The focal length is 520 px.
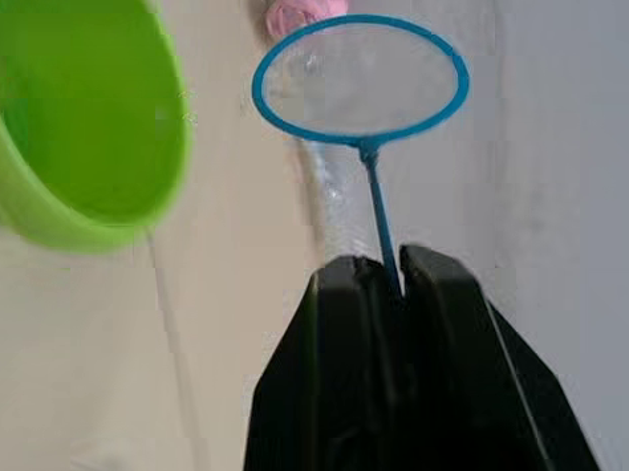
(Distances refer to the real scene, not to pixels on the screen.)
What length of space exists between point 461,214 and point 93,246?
0.582 metres

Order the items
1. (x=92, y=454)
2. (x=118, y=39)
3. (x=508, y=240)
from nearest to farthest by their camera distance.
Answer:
(x=118, y=39) → (x=92, y=454) → (x=508, y=240)

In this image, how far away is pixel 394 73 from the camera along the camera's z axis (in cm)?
18.6

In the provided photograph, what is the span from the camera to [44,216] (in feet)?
0.521

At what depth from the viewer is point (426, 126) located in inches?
6.91

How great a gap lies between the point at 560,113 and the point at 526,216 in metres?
0.136

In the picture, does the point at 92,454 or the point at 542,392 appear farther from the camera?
the point at 92,454

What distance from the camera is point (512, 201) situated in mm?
674

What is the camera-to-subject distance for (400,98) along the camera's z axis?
0.586ft

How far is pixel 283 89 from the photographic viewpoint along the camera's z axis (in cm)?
18.8

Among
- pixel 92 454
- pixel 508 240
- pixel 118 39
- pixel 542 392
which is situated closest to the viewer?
pixel 542 392

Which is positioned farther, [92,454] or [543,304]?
[543,304]

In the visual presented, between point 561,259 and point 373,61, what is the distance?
58.6 centimetres

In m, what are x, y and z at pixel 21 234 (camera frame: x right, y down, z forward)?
(-0.093, 0.000, 0.166)

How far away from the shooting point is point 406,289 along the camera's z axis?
77mm

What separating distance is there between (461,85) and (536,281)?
0.585 meters

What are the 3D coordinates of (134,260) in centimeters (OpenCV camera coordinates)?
(-12.3, 1.7, 35.8)

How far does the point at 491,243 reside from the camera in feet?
2.283

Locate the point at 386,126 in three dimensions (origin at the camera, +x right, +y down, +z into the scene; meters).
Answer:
(0.024, -0.036, 0.171)

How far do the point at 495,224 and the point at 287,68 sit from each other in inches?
21.91

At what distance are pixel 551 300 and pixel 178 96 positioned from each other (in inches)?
24.60

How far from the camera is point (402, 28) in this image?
20.5 centimetres
